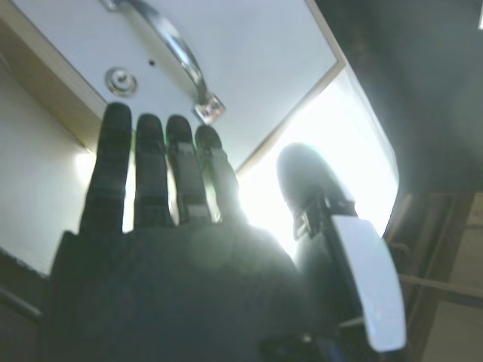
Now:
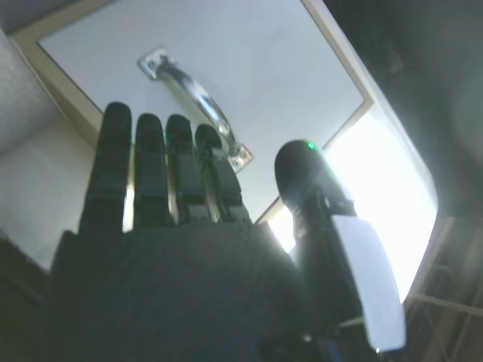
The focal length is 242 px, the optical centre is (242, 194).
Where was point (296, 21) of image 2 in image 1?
out of view
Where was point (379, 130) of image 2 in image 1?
[347, 105]
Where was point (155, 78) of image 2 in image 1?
[112, 9]
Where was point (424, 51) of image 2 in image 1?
[390, 30]
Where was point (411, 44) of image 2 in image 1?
[379, 22]
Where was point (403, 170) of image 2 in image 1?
[369, 145]
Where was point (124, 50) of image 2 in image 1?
out of view
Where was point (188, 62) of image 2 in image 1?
out of view
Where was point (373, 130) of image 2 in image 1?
[341, 105]
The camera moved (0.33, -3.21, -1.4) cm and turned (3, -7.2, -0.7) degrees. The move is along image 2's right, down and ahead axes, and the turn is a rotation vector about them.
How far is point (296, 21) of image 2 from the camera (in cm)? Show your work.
Same point in image 1: out of view, so can't triangulate
Depth ≈ 28.3 cm
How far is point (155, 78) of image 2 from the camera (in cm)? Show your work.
Same point in image 1: (112, 9)
Lens distortion: too large to triangulate
Depth ≈ 21.7 cm
